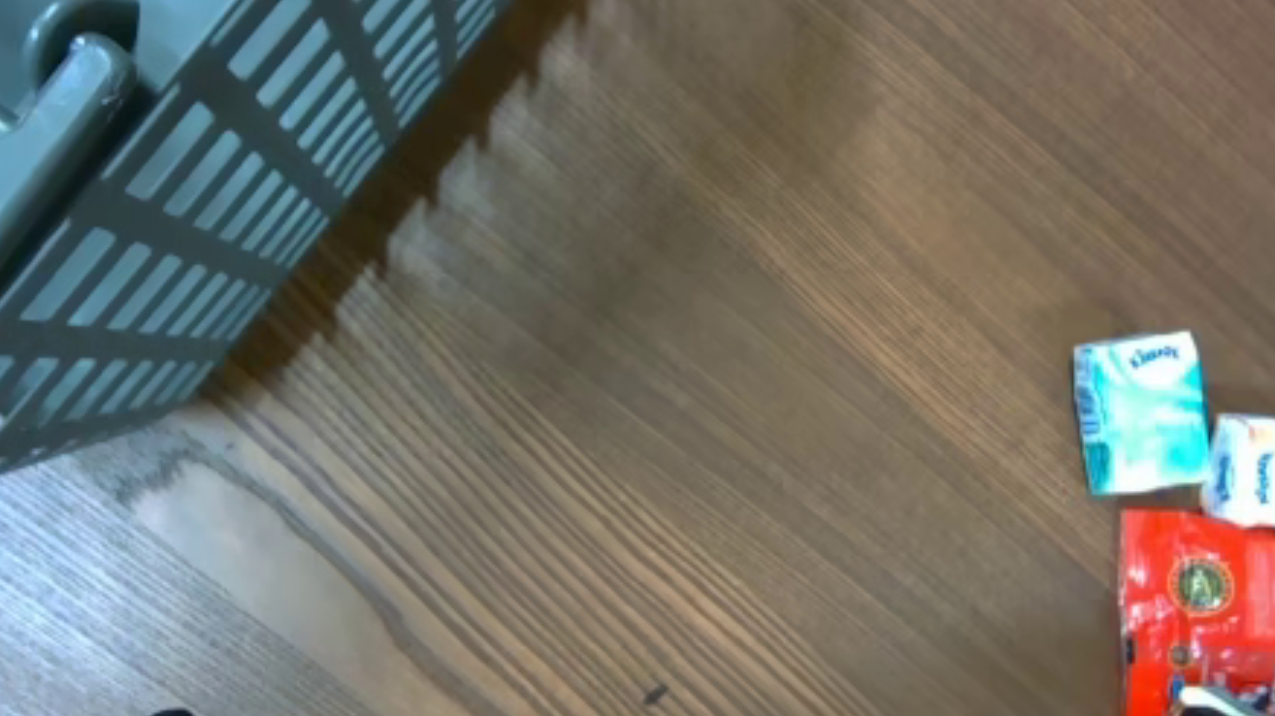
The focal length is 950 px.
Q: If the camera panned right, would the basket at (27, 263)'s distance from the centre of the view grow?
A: yes
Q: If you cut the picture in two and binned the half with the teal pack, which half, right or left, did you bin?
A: right
